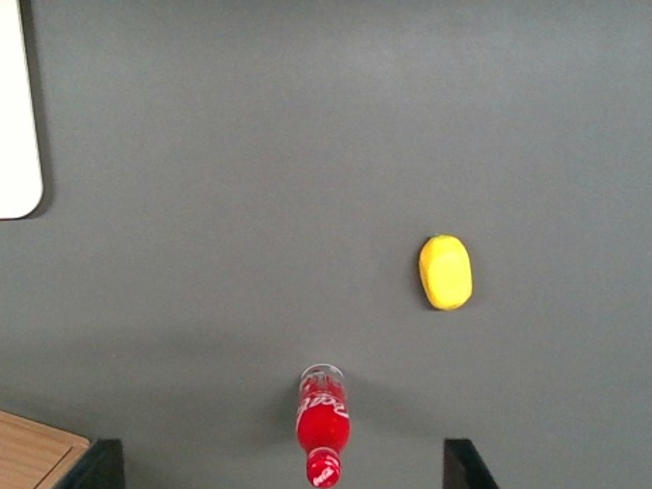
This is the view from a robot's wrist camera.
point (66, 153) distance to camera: 573 mm.
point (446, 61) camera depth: 579 mm.
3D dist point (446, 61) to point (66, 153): 415 mm.
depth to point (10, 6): 548 mm.
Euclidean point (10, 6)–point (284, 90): 291 mm.
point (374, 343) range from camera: 620 mm.
